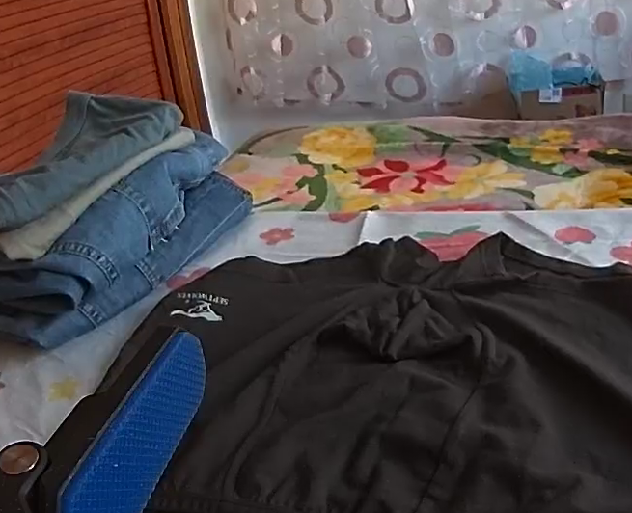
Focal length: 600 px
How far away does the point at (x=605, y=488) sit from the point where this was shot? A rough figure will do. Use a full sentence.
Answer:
The depth of the point at (x=605, y=488) is 0.18 meters.
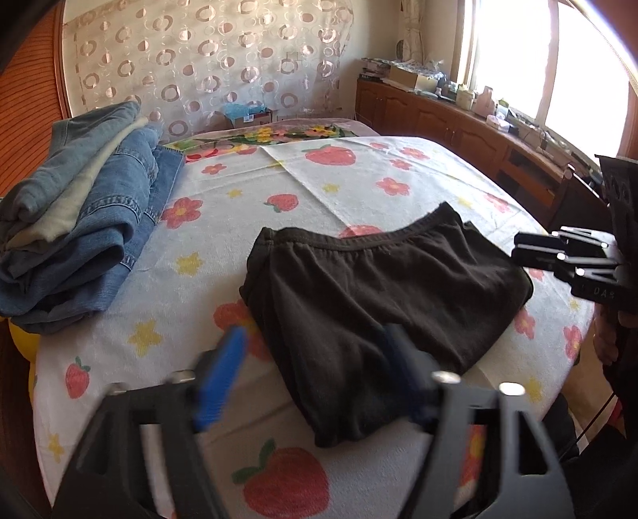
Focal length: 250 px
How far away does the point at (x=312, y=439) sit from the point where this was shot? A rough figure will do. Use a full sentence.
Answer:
The depth of the point at (x=312, y=439) is 0.11 meters.
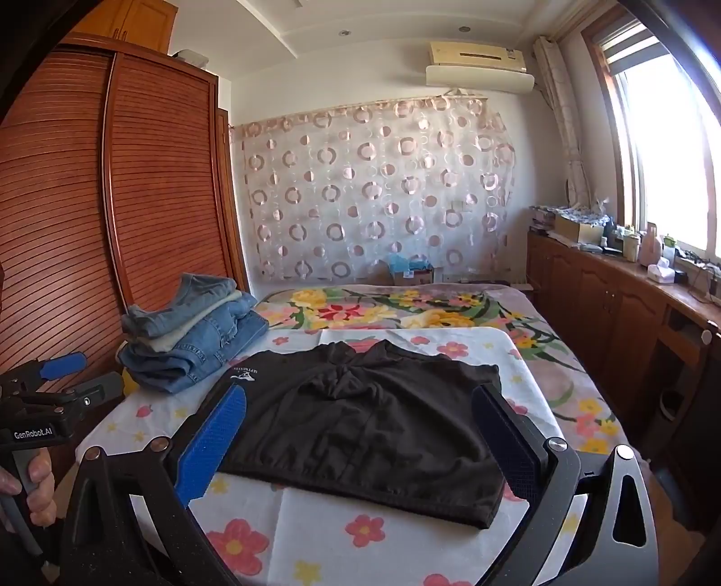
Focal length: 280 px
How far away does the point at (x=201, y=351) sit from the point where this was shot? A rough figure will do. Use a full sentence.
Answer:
The depth of the point at (x=201, y=351) is 0.31 meters.
